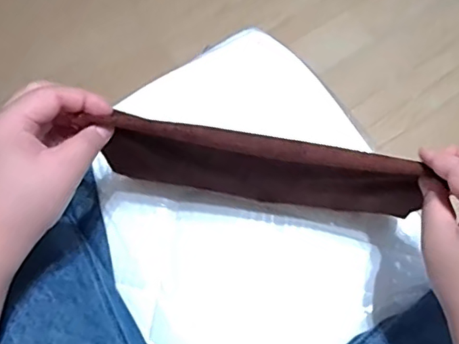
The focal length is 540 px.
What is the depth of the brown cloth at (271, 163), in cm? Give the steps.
Edge pixels: (47, 133), (422, 194)
Real size ≈ 34.5 cm
Apparent size = √((422 - 47)² + (194 - 133)²) = 380 px
Distance from the camera = focal length × real size / apparent size = 540 × 34.5 / 380 = 49.0 cm
